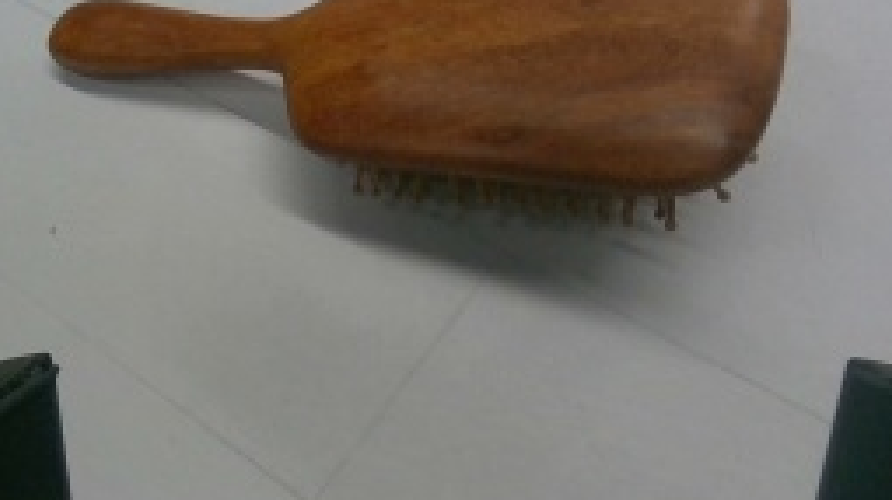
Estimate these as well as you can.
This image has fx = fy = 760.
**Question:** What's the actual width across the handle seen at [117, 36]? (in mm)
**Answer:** 22 mm.

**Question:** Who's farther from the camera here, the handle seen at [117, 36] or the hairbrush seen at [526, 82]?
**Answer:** The handle.

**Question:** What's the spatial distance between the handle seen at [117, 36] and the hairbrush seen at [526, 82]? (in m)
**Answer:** 0.150 m.

